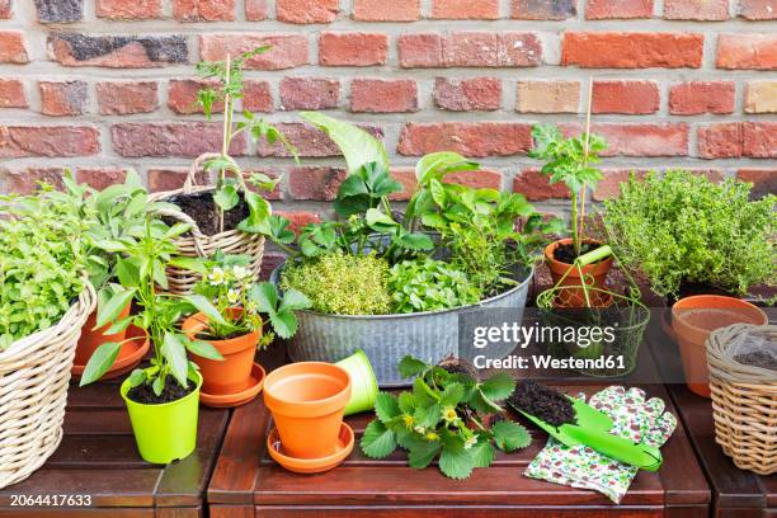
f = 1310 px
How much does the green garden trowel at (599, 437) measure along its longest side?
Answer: My estimate is 0.25 meters.
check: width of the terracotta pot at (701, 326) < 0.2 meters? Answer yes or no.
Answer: Yes
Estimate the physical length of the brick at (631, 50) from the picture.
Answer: Roughly 0.26 meters.
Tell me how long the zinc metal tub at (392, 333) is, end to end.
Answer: My estimate is 0.39 meters.
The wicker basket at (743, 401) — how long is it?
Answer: 0.22 meters.
